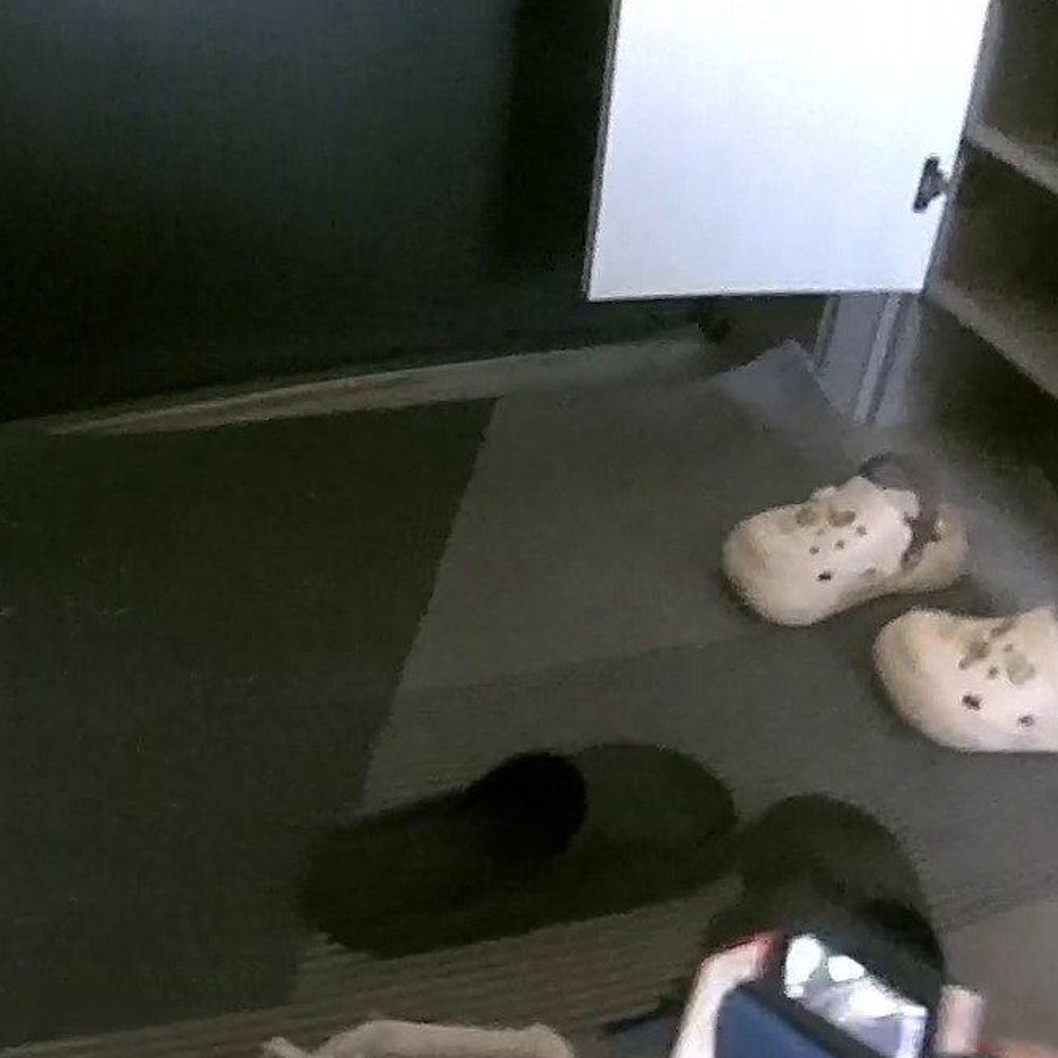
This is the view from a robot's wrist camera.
Question: How long would a straight line from the white slide sandal at (x=859, y=540) to the dark slipper at (x=603, y=828) be?
Answer: 39.2 centimetres

Question: Judging by the image, how wide do you think the dark slipper at (x=603, y=828) is?
Answer: 10.8 centimetres

Question: How much does the dark slipper at (x=603, y=828) measure along its longest side?
Answer: 29.2 centimetres

Question: Which has the larger depth value, the dark slipper at (x=603, y=828) or the white slide sandal at (x=859, y=540)?
Answer: the white slide sandal

